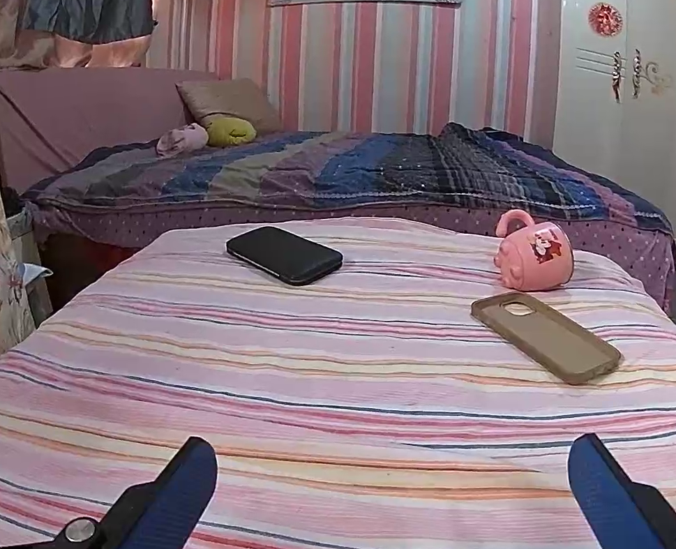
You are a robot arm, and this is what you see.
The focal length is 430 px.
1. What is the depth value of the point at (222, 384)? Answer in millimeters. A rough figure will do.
315 mm
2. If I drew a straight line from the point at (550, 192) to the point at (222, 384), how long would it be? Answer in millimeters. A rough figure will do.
999 mm
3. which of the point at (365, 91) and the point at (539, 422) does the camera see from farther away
the point at (365, 91)
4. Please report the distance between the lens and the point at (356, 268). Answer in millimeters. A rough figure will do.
517 mm
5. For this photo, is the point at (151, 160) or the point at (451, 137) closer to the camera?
the point at (151, 160)
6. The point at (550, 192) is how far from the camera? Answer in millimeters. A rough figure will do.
1020 mm
